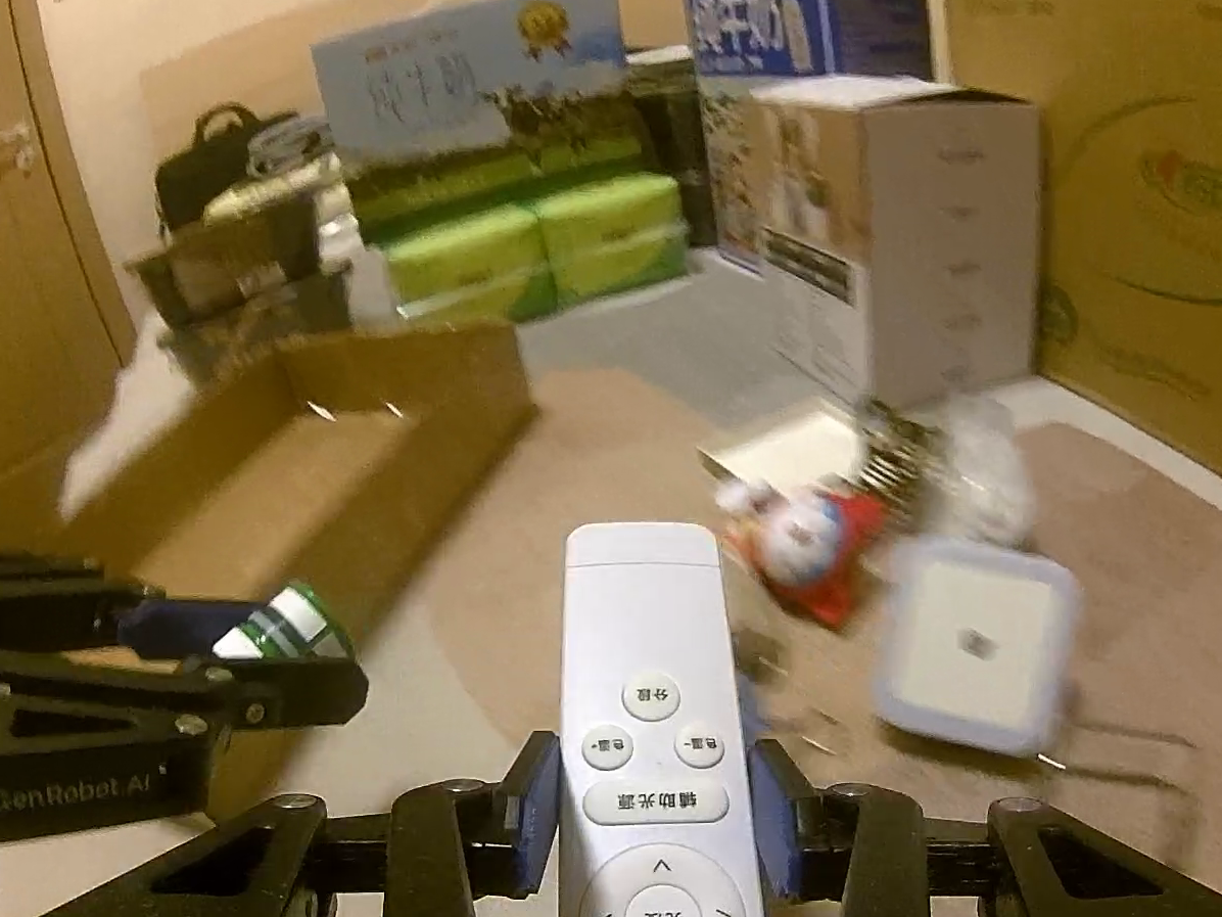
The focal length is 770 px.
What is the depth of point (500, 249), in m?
0.580
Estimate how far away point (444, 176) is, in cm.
58.1
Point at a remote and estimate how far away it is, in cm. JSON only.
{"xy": [659, 863], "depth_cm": 12.0}
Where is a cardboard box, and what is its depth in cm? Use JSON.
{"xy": [892, 193], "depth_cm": 34.5}
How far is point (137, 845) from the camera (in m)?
0.250
